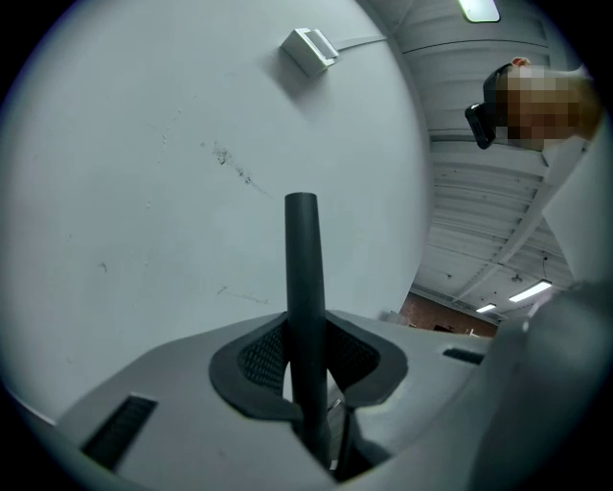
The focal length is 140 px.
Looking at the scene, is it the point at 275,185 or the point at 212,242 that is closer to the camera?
the point at 212,242

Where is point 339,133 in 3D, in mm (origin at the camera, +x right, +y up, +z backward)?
(68, 229, -253)

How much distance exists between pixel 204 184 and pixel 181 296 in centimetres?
14.7

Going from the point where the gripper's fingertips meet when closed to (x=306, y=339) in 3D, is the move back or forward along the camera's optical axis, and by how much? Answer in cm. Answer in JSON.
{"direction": "back", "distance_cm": 1.9}

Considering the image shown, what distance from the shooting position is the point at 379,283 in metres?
0.63

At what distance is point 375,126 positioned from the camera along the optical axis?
0.33m

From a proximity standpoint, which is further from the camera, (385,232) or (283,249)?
(385,232)

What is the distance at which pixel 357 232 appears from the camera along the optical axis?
379mm

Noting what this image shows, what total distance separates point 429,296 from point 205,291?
714.4 cm

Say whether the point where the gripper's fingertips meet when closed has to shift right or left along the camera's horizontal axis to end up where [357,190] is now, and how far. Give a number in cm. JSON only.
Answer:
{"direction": "right", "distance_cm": 11.8}

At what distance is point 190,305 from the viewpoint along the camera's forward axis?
158mm

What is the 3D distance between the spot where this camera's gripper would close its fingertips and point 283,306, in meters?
0.18

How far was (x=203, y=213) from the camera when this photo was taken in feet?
0.50

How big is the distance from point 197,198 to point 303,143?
18.0 cm

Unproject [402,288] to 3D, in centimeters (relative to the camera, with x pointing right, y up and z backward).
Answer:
(87.2, -40.0, -114.6)

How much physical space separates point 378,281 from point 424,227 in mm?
1214

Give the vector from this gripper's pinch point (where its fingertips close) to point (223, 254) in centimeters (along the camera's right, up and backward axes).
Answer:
(-12.0, 3.9, -6.9)

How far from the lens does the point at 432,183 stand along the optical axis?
4.179 feet

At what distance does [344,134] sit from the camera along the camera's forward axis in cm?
26.2

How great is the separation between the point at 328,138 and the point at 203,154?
21.7cm

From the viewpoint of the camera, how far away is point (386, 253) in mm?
581

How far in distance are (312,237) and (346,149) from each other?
0.28m

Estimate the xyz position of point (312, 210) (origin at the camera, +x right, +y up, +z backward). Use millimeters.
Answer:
(4, 24, -102)

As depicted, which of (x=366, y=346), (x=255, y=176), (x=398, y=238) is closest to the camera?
(x=366, y=346)

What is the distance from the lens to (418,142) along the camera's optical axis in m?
0.66

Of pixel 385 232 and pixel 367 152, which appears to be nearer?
pixel 367 152

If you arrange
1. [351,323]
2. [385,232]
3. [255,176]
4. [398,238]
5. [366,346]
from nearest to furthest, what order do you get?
1. [366,346]
2. [351,323]
3. [255,176]
4. [385,232]
5. [398,238]
